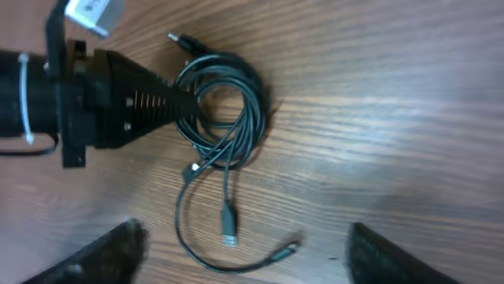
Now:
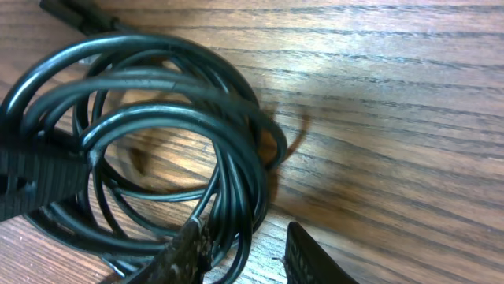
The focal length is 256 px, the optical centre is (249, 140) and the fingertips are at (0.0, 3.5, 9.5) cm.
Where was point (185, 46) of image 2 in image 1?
[237, 60]
